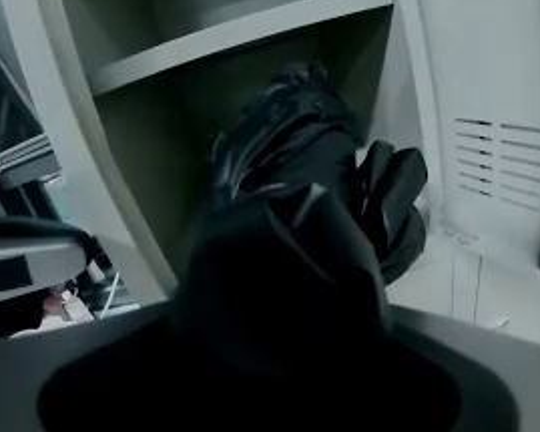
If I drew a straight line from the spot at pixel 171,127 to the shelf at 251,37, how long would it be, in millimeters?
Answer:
271mm
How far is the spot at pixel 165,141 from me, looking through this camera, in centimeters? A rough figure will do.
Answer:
40cm
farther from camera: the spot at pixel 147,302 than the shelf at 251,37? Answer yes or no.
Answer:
Yes
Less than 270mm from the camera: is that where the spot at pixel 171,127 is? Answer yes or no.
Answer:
No
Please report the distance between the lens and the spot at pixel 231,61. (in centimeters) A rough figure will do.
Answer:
53cm
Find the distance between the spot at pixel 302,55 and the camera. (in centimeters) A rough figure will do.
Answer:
52cm
